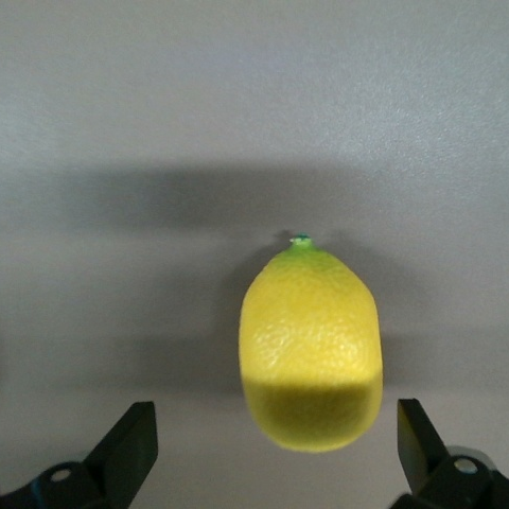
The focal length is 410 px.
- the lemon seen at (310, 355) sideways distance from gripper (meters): 0.013 to the right
